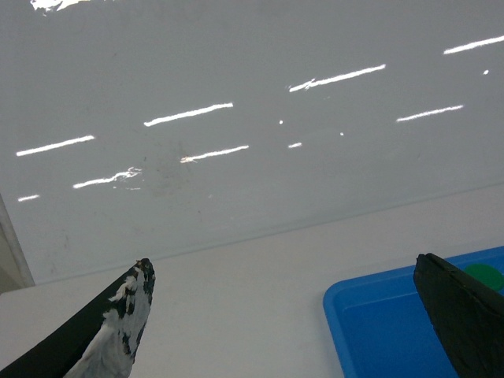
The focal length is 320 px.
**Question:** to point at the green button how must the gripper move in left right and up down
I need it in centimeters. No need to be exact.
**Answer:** Right 25 centimetres and down 18 centimetres.

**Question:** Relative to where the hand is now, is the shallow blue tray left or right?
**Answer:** Right.

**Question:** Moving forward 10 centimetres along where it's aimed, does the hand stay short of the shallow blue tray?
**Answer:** Yes.

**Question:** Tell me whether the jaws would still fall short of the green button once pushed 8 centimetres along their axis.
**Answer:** Yes.

